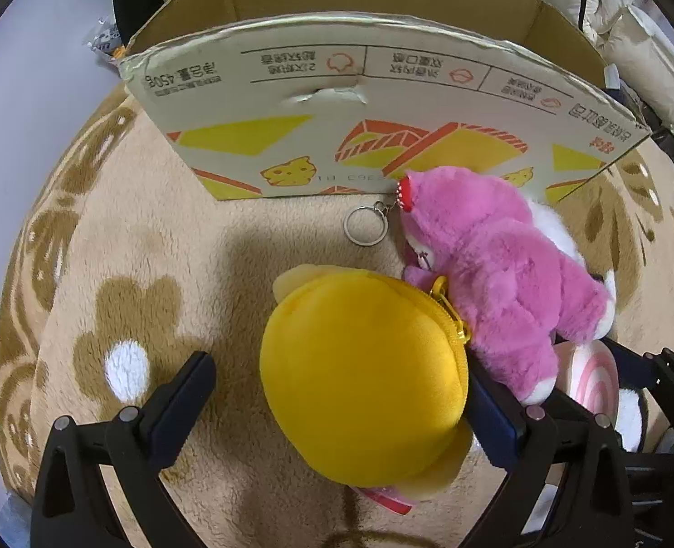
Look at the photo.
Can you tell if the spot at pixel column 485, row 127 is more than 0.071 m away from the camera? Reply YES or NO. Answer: YES
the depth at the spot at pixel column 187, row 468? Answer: Approx. 10.8 cm
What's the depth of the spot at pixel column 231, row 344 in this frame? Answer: Approx. 13.3 cm
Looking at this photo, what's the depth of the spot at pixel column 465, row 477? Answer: Approx. 11.3 cm
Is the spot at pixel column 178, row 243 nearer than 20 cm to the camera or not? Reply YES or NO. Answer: YES
